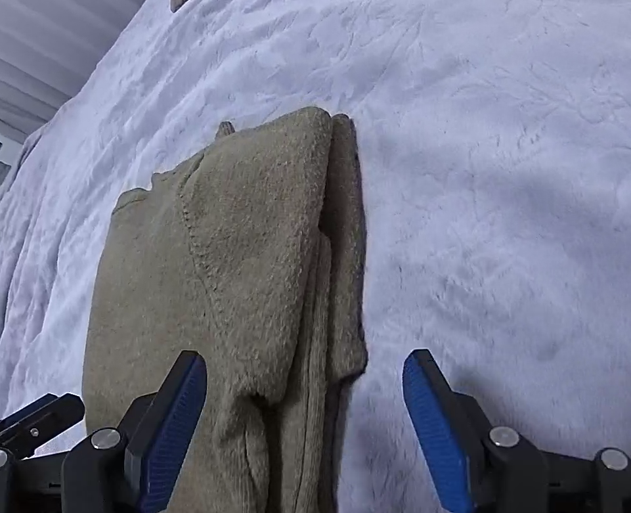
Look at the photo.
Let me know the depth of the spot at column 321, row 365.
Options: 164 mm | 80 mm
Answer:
164 mm
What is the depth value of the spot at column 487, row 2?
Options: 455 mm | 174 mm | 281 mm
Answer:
174 mm
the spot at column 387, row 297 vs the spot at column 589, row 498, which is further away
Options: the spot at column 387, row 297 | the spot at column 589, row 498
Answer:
the spot at column 387, row 297
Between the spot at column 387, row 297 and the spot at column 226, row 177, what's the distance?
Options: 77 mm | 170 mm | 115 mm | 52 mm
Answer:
115 mm
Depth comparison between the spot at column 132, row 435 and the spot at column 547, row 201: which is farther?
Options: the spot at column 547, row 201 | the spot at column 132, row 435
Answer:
the spot at column 547, row 201
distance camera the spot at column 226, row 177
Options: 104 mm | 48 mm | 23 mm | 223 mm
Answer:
223 mm
